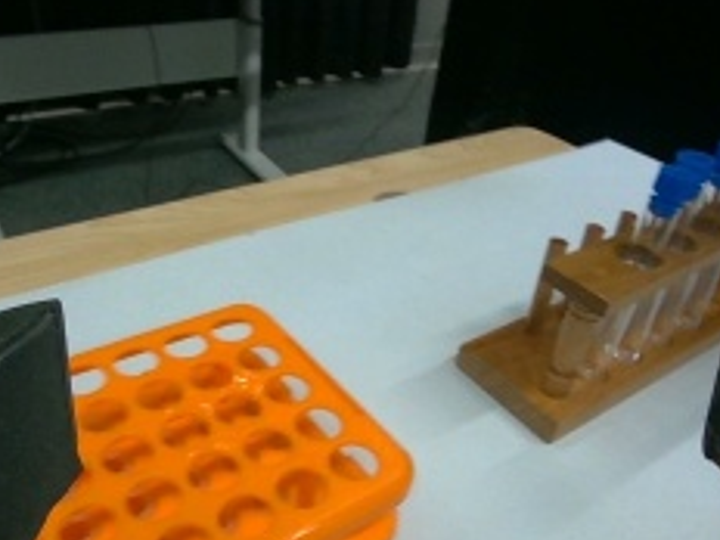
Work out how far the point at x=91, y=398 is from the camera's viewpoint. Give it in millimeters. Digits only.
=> 252
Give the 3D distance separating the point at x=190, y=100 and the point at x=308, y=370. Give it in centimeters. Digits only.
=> 222.5
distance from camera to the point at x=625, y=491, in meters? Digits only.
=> 0.308
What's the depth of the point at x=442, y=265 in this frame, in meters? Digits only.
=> 0.452
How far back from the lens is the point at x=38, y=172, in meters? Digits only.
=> 1.807
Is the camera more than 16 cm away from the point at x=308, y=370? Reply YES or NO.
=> YES
